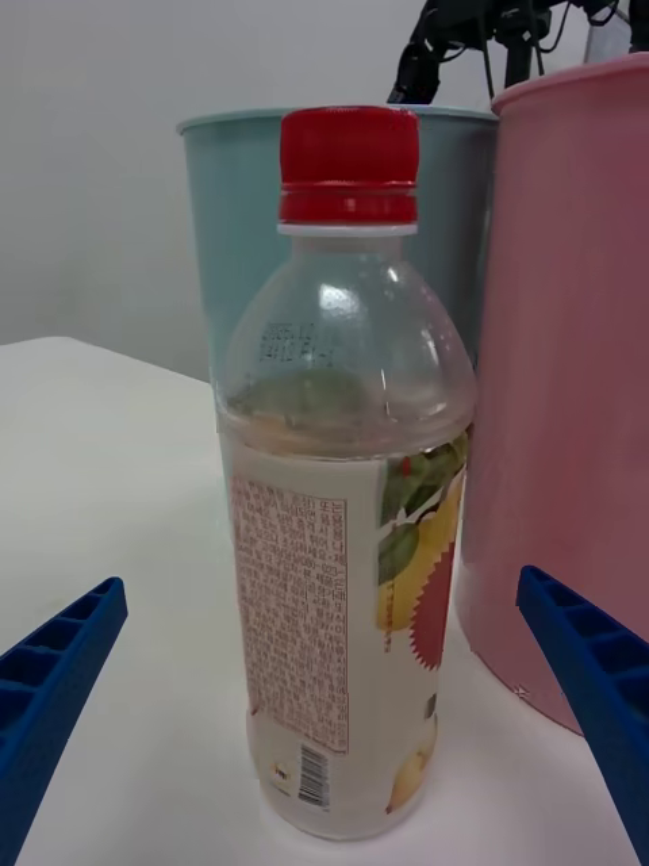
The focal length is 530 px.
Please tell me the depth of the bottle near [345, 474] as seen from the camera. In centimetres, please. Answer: It's about 11.4 centimetres away.
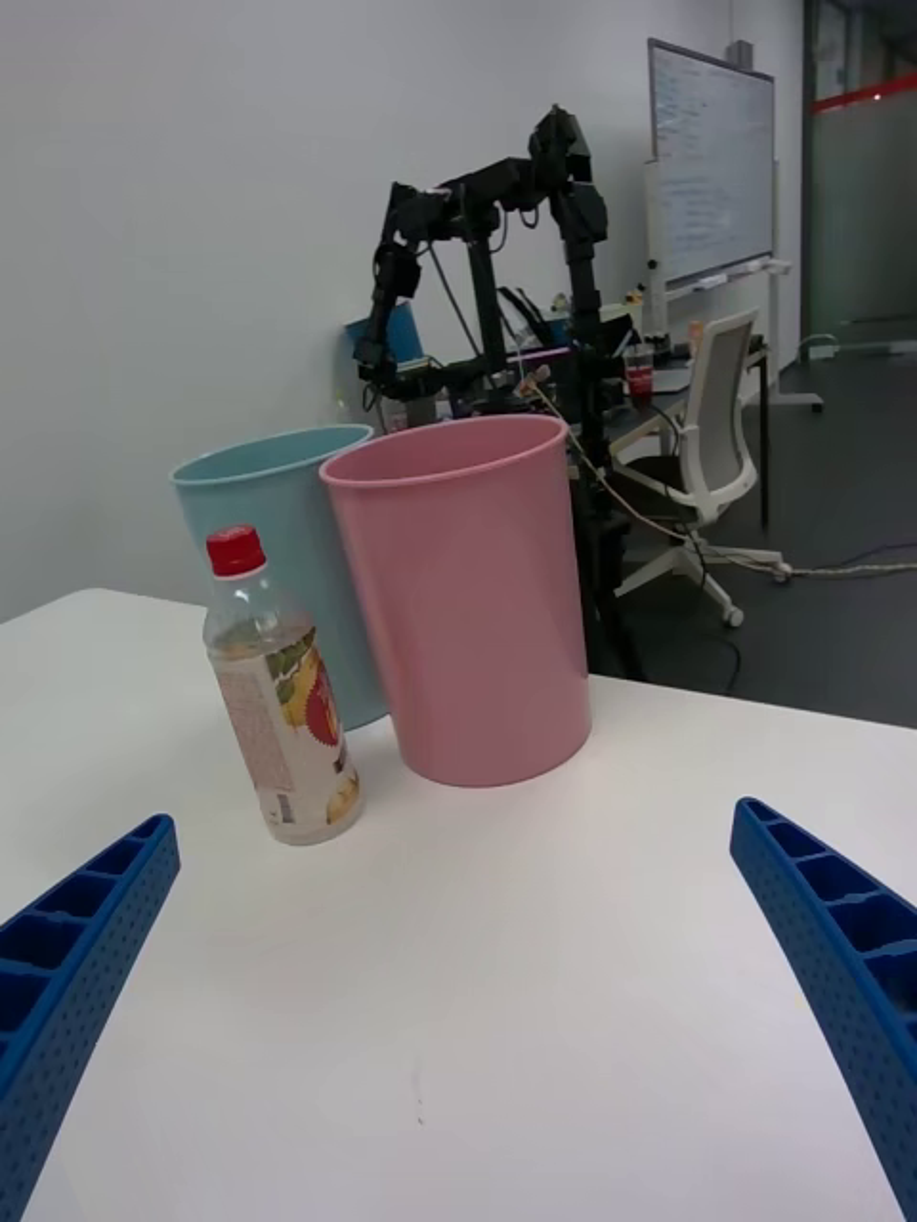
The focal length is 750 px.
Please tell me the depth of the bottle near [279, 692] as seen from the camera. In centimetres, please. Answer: It's about 45.0 centimetres away.
